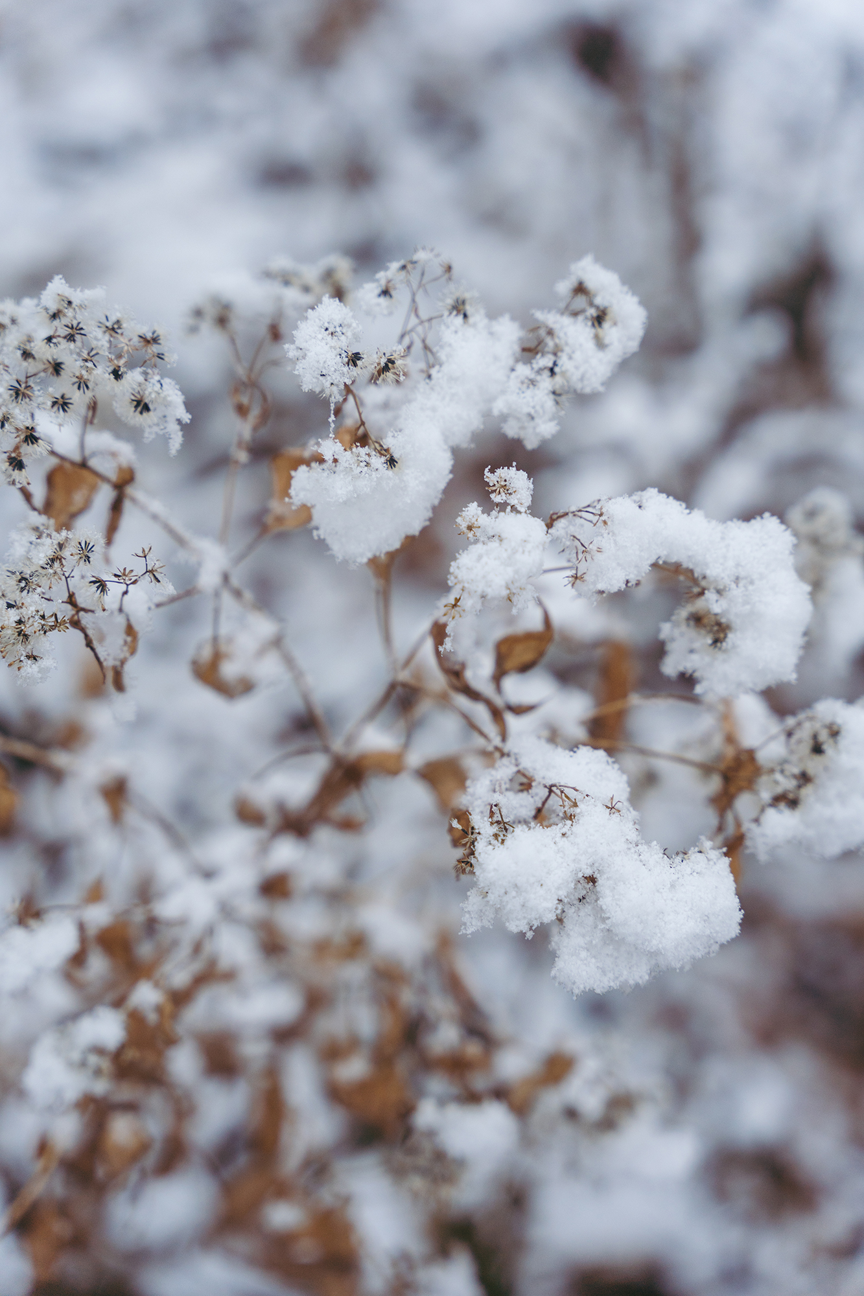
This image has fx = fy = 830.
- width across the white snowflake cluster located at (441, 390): 0.03 m.
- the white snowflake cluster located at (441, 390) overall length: 0.05 m.
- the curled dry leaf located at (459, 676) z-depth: 0.12 m.
